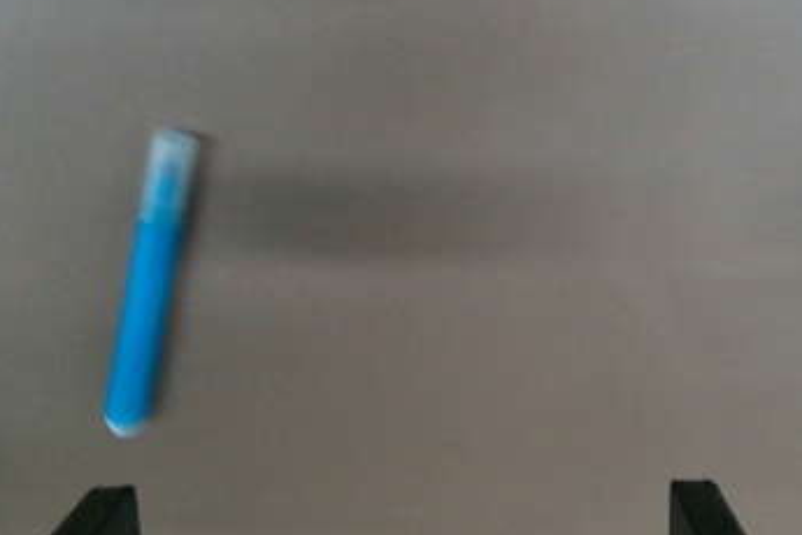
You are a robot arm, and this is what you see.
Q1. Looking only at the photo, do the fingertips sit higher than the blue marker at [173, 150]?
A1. no

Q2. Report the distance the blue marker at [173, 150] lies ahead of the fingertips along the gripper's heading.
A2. 0.180 meters

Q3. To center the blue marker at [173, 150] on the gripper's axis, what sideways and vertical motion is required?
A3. 0.097 meters left / 0.047 meters up

